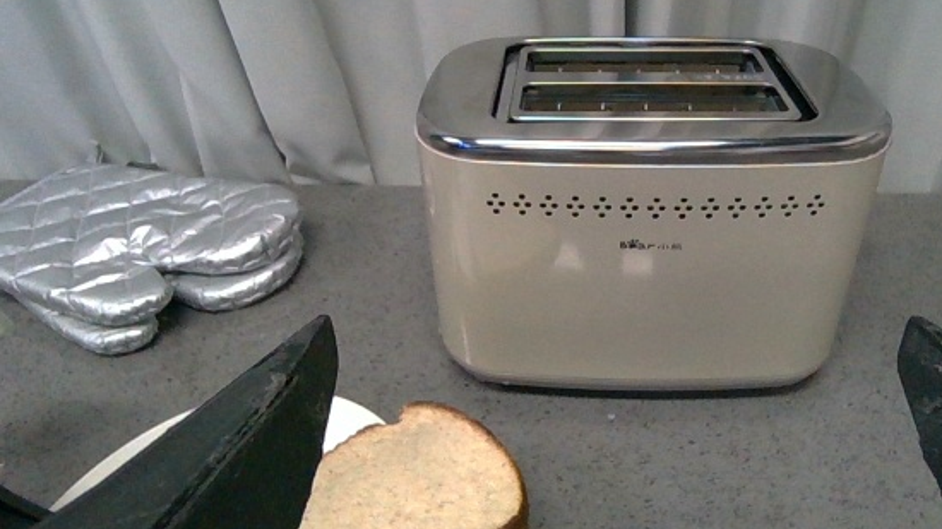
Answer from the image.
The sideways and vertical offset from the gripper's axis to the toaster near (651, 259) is 4.4cm to the right and 14.4cm down.
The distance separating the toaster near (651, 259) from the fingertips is 25.9cm.
